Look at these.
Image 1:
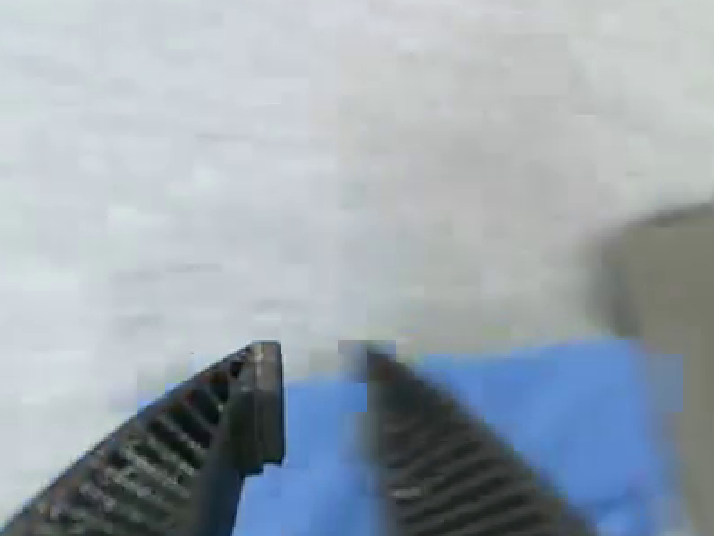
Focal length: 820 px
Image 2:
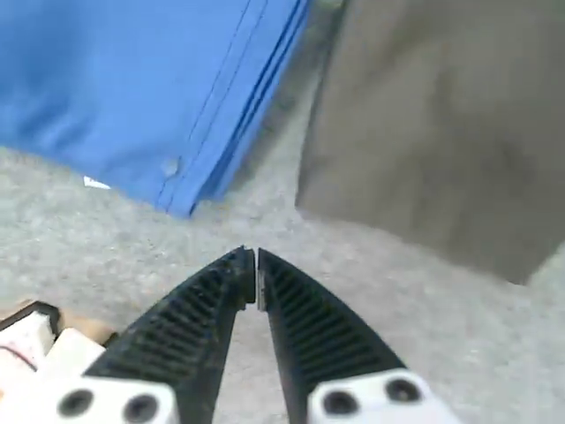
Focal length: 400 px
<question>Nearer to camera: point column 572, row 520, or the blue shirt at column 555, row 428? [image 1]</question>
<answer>point column 572, row 520</answer>
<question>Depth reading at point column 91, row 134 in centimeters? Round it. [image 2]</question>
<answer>around 20 cm</answer>
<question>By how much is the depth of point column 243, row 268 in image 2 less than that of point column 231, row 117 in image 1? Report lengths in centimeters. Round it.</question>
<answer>17 cm</answer>
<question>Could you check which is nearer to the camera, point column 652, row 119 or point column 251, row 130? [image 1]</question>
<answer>point column 251, row 130</answer>
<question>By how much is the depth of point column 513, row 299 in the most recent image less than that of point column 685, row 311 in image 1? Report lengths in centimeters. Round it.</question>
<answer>6 cm</answer>
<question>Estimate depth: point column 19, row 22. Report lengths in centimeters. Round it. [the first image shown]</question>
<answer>around 27 cm</answer>
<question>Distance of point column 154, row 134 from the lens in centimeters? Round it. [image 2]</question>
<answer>around 20 cm</answer>
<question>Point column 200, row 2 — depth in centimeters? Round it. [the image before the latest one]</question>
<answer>around 29 cm</answer>
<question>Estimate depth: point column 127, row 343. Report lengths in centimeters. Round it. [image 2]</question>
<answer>around 9 cm</answer>
